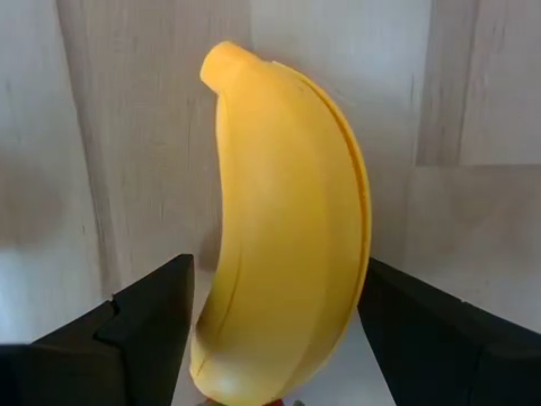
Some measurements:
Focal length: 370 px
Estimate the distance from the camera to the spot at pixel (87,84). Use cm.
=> 9.3
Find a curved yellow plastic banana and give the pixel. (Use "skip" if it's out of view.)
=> (278,227)
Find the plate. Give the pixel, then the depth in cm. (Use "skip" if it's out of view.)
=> skip
